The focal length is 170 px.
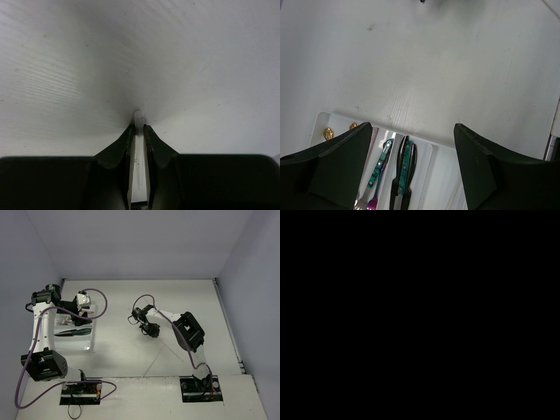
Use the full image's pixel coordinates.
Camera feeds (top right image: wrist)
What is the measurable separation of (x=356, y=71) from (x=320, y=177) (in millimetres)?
367

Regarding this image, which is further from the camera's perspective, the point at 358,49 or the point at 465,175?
the point at 358,49

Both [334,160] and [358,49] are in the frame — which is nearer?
[334,160]

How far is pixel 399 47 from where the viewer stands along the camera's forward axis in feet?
1.291

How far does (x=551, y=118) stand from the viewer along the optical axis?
1.125 feet

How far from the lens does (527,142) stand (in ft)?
1.139

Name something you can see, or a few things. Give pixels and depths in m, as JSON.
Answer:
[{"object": "green-handled fork", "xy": [379, 162], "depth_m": 0.369}, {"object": "green-handled knife", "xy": [404, 167], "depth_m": 0.363}, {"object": "tray", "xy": [444, 175], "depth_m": 0.364}]

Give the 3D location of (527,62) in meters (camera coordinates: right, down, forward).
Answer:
(0.228, -0.094, 0.354)

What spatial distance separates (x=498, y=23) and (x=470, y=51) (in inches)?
3.32

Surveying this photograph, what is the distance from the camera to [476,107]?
14.34 inches

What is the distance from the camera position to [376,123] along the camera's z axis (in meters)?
0.393

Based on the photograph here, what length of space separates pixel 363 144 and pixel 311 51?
403 mm

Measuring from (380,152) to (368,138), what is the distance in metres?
0.252

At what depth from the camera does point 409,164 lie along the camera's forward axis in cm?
36.6

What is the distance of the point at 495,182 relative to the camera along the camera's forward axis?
0.071 meters

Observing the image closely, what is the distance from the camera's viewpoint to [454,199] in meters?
0.359

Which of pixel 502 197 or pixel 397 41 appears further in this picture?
pixel 397 41

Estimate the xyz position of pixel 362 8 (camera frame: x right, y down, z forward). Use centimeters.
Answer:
(-13.5, -24.1, 41.0)
